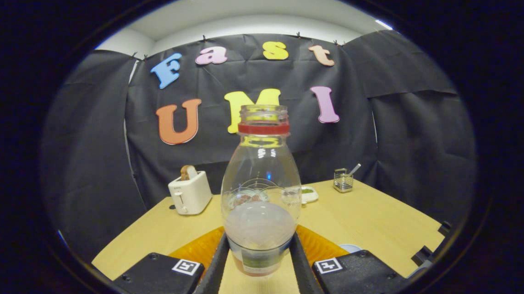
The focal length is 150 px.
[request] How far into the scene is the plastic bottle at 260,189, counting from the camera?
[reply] Roughly 8.9 cm.
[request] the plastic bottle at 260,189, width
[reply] My estimate is 5.5 cm.
